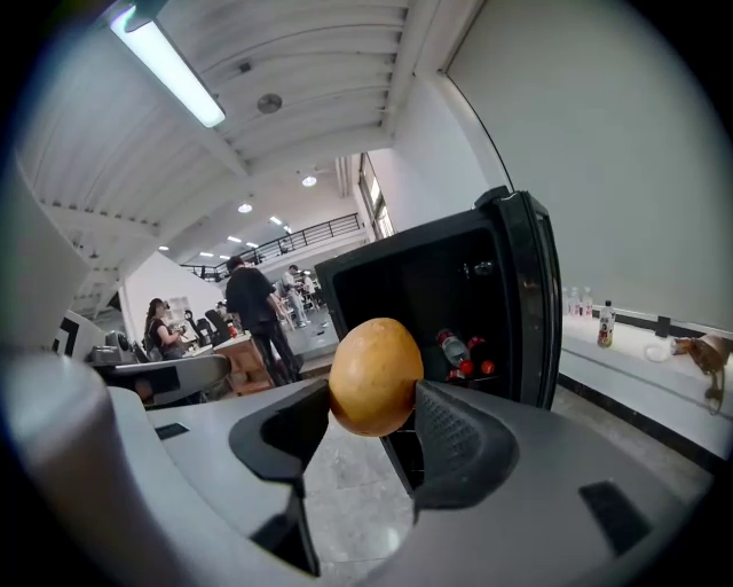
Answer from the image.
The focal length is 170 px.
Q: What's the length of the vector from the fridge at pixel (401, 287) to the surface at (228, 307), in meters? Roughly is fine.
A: 1.95 m
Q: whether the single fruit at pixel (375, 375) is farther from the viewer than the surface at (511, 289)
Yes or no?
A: no
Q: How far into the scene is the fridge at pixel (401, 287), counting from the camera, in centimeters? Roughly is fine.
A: 63 cm
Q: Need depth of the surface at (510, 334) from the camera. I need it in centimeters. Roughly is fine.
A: 27 cm
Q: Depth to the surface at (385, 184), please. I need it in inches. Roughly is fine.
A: 116 in
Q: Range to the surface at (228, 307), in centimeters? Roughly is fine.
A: 161 cm
